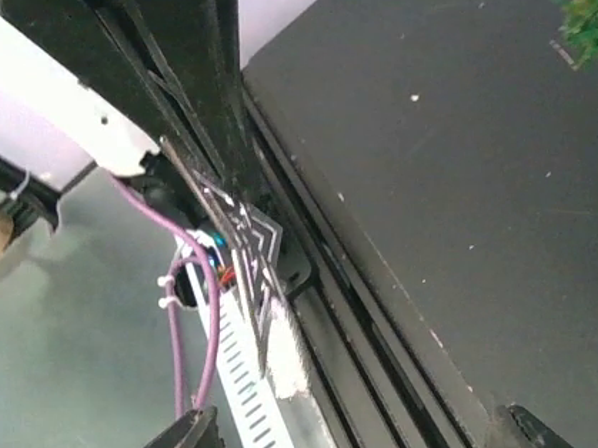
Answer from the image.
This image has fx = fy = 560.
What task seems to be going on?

Unclear from this view.

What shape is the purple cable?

It is long, thin and curved.

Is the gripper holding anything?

No held object can be clearly seen.

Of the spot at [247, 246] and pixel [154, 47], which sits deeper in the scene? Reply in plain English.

It would be the spot at [247, 246].

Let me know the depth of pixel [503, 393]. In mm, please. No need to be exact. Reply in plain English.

Maybe 343 millimeters.

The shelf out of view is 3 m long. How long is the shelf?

3 m

